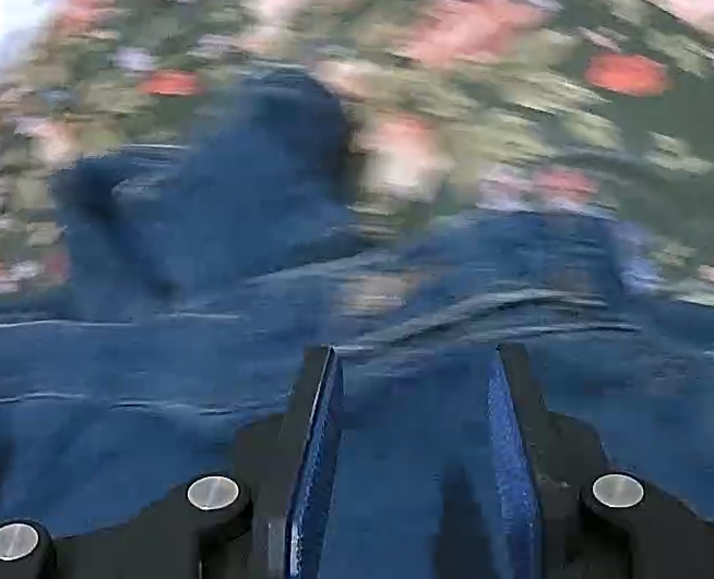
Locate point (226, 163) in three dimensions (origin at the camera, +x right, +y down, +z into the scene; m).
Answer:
(-0.053, -0.050, 0.263)

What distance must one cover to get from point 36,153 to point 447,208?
0.299m

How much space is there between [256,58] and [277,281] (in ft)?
0.623

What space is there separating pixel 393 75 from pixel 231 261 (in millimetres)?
104

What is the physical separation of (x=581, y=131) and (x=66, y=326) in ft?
0.861

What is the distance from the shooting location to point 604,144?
22.8cm

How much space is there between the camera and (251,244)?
26.0 centimetres

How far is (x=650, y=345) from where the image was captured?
6.89 inches

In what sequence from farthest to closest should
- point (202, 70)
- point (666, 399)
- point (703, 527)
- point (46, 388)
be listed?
point (202, 70)
point (46, 388)
point (666, 399)
point (703, 527)

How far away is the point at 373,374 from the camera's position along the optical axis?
0.699ft

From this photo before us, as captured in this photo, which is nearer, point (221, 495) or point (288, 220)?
point (221, 495)

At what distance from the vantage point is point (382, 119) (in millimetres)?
269

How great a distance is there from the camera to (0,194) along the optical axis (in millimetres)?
408

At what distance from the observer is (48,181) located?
40.0 centimetres

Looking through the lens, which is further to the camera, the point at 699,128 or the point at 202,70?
the point at 202,70

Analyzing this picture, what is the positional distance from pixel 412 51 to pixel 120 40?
28.6 centimetres

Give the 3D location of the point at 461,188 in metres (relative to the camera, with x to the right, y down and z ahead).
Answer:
(0.039, -0.038, 0.245)

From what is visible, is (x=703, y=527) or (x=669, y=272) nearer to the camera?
(x=703, y=527)

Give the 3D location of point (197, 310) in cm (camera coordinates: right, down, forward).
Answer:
(-7.1, 1.0, 29.2)

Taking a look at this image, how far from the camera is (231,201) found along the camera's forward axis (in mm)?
266

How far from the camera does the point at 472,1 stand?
0.288 metres

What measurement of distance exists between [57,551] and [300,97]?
0.199 m

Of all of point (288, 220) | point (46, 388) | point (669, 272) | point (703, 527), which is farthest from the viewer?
point (46, 388)
